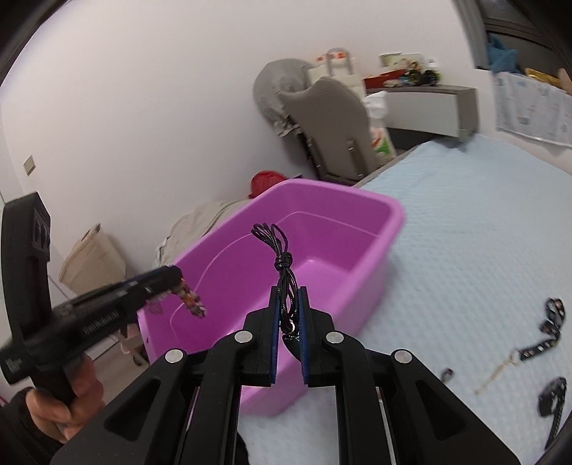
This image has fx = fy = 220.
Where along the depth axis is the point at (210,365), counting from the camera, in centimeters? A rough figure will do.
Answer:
6cm
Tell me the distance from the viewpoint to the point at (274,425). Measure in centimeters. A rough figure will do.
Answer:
25cm
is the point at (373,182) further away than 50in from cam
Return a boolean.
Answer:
False
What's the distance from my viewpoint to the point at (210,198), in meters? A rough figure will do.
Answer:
1.22m
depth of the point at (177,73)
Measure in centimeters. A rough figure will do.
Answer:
81cm
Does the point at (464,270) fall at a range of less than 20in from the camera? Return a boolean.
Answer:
True
